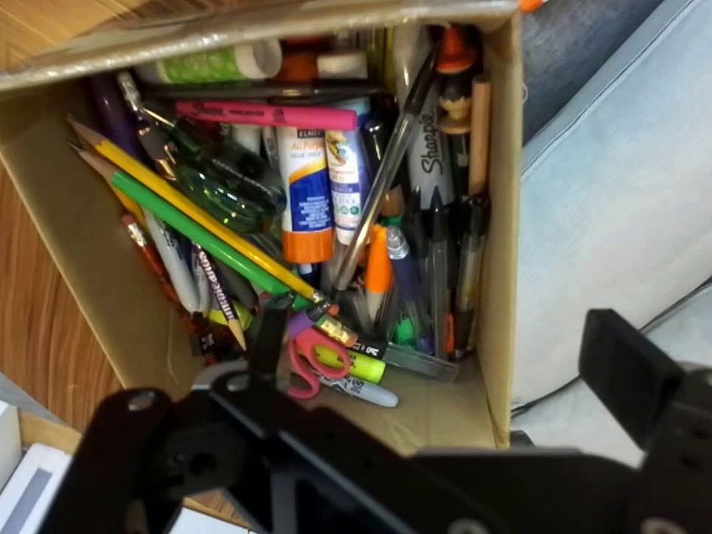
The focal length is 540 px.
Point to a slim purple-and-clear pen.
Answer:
(409,285)

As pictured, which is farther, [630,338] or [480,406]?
[480,406]

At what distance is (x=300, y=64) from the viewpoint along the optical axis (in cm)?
24.7

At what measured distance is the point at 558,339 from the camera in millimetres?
757

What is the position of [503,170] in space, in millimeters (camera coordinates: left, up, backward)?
(-58, 38, -217)

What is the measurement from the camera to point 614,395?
0.474ft

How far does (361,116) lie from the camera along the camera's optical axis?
25.0 centimetres

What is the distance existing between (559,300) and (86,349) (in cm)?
55.8

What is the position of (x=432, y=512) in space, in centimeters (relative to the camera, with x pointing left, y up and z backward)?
(-1.0, -3.3, -7.3)

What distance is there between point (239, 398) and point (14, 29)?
280mm

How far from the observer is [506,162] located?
0.21 metres

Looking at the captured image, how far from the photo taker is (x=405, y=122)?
0.781ft

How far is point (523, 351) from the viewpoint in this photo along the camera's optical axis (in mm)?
777

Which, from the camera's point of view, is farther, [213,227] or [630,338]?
[213,227]

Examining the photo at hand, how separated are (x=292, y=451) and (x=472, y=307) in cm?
22.6

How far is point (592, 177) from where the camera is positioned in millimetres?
640

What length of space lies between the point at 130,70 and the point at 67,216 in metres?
0.07

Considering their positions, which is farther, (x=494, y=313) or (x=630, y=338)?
(x=494, y=313)
